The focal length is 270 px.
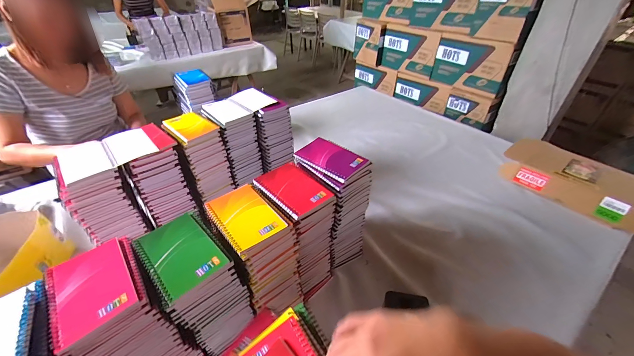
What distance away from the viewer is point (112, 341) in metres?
0.32

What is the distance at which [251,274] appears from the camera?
1.322ft

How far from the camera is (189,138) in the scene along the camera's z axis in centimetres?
59.2

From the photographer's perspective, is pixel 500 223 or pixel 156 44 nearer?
pixel 500 223

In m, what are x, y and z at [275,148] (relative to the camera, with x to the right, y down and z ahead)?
(-0.115, -0.084, 0.755)

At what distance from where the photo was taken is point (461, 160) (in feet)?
3.45

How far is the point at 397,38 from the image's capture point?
5.952 feet

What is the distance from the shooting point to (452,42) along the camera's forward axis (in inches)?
61.74

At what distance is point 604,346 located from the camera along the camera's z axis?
1195mm

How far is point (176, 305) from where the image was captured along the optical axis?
33.1cm

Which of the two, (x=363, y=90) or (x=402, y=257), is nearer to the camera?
(x=402, y=257)

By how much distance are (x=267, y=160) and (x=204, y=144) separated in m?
0.19

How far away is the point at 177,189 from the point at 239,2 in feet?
6.82

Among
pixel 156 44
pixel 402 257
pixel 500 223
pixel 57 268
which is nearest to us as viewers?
pixel 57 268

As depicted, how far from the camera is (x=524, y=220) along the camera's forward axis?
0.74 meters

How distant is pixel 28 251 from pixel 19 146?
0.49 meters

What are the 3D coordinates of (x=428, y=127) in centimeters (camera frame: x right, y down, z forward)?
(49.2, -22.4, 118.3)

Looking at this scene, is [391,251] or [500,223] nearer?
[391,251]

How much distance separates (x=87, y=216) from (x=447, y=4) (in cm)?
186.9

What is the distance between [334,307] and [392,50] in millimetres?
1819

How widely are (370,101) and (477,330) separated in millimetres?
1272

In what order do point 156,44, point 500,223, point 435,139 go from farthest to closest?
point 156,44 > point 435,139 > point 500,223

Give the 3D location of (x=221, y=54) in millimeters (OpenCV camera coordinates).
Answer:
(-758, -979, 2125)
